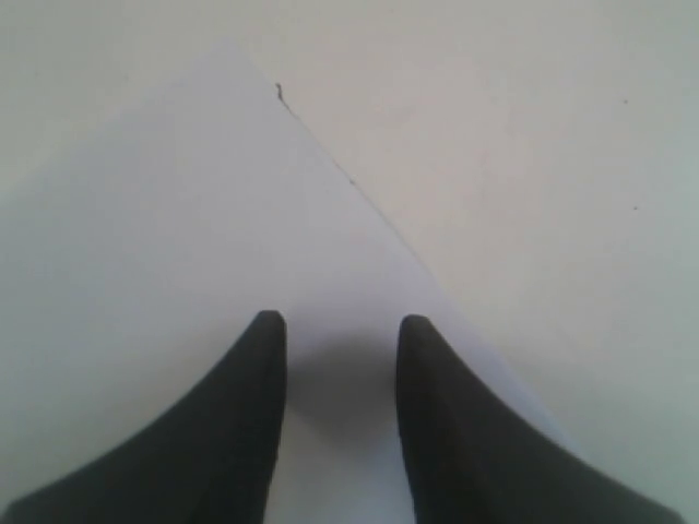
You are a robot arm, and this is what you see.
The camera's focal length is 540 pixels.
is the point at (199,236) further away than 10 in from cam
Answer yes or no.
No
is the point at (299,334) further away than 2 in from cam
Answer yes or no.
Yes
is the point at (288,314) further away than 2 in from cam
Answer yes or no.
Yes
